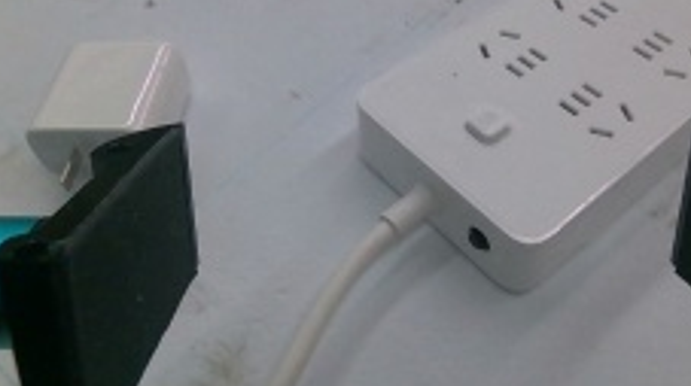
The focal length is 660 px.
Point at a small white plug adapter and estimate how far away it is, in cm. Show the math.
Position in the image: (120, 89)
Edges: (32, 142), (177, 54)
Apparent size = √((177 − 32)² + (142 − 54)²) = 170 px
Actual size ≈ 6.2 cm
Depth = focal length × actual size ÷ apparent size = 660 × 6.2 ÷ 170 = 24.1 cm
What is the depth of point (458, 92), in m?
0.233
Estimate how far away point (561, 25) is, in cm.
25.5
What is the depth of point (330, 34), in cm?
30.2
